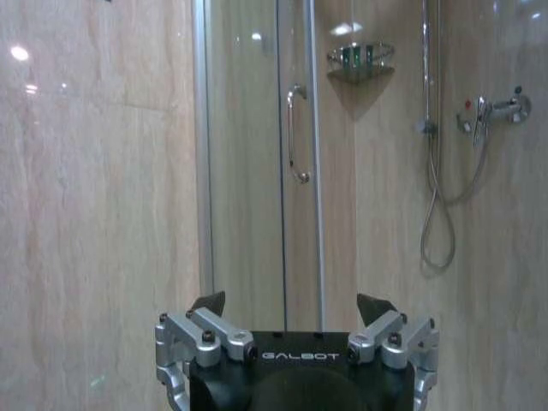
shallower of point (270, 262) and the shower hose seen at (437, 187): point (270, 262)
point (230, 187) minus point (262, 218) depth (centimetres): 11.0
camera-to-point (494, 269) distance (centimetres): 104.0
point (371, 19) vs point (42, 86) depth delta (centimetres): 72.7
estimated 3D distance, point (494, 269) to the shower hose seen at (437, 187) (centimetres): 30.7
point (139, 394) depth estimate (centimetres): 79.9
true distance point (42, 86) to point (139, 394) (centimetres): 66.2
